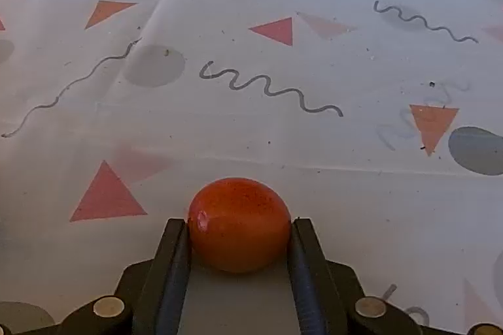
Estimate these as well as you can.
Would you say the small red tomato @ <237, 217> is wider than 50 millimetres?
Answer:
nope
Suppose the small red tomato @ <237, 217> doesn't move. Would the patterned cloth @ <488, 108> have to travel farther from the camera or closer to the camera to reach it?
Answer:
closer
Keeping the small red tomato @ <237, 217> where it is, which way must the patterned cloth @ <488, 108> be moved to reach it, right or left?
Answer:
left
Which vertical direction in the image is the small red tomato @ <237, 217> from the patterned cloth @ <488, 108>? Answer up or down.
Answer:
down
